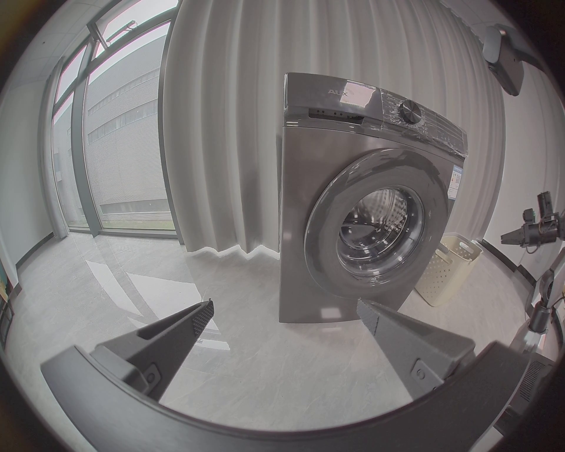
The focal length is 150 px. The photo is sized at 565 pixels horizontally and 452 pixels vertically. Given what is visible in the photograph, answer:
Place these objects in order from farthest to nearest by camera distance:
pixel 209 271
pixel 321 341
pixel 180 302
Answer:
pixel 209 271 > pixel 180 302 > pixel 321 341

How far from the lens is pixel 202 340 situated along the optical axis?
1.631ft

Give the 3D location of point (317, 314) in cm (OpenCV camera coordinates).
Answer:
(14.7, 35.7, 55.3)

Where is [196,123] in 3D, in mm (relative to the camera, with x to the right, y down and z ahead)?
(-456, -547, 658)

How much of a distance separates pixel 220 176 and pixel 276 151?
354 mm

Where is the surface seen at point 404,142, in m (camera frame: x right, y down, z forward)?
(0.289, -0.196, 0.270)

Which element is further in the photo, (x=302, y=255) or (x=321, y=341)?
(x=321, y=341)

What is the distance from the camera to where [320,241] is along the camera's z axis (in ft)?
1.170

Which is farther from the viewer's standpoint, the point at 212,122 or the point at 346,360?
the point at 212,122

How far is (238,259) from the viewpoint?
1001 millimetres

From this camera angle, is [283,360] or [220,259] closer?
[283,360]

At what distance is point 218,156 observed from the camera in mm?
780

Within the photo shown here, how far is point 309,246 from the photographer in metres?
0.364

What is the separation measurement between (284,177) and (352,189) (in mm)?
154

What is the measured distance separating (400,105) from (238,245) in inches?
44.96

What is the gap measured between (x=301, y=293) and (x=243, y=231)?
1.950 ft

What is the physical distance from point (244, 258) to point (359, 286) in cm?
74.9

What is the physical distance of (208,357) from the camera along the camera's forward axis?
43.5cm

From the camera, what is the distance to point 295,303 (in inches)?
20.43

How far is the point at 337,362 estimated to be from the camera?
17.19 inches

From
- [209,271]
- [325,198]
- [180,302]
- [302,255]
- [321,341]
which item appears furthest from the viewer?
[209,271]

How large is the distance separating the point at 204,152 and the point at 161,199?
2.456ft

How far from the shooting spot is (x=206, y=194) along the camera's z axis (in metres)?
0.836
